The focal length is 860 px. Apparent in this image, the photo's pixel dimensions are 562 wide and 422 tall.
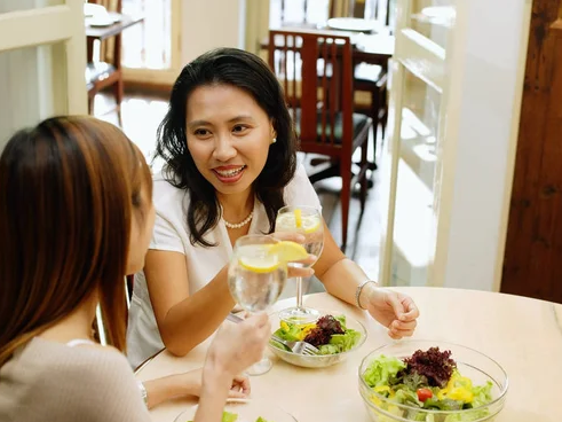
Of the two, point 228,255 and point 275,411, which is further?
point 228,255

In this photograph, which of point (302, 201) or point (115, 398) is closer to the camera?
point (115, 398)

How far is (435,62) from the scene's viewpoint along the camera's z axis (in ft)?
8.84

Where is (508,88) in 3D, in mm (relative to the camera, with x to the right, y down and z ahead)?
(725, -388, 2727)

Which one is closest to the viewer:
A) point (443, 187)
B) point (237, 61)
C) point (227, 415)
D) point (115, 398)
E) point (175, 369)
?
point (115, 398)

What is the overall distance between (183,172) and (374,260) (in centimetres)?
234

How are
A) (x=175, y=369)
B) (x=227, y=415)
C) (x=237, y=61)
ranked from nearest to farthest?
(x=227, y=415)
(x=175, y=369)
(x=237, y=61)

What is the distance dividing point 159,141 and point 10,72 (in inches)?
31.1

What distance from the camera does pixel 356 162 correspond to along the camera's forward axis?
513 centimetres

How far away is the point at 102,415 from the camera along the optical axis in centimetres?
105

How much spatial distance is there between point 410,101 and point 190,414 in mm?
1968

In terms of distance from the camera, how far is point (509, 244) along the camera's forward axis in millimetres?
3000

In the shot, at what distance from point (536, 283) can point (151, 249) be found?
1.73 m

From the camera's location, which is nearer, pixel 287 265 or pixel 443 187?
pixel 287 265

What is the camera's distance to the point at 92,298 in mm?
1160

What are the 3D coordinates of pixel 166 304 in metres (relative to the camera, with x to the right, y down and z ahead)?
(-0.22, 0.18, 1.70)

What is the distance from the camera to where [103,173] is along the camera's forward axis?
109 cm

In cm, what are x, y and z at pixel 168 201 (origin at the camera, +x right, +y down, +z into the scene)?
(-24, -2, 188)

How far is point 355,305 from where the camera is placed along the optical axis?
1.80 m

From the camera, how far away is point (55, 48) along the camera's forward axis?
258 centimetres

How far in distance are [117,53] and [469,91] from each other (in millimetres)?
3469

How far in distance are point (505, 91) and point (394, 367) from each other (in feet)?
5.17

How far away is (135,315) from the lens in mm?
1965
